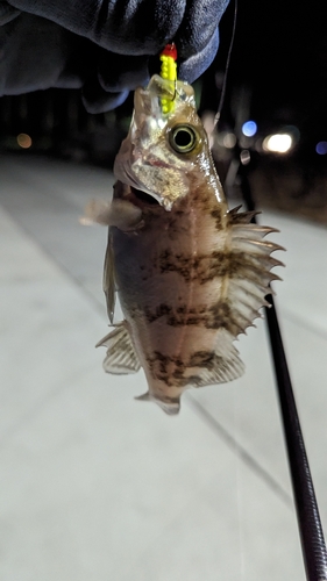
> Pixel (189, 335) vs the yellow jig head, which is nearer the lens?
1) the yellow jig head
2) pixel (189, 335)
1
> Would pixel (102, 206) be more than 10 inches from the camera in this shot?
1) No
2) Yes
1
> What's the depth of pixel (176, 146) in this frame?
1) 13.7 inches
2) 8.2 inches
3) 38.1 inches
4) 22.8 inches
2
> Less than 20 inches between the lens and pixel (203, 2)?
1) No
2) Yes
2
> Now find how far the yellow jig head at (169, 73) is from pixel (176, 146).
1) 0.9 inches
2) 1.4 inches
1
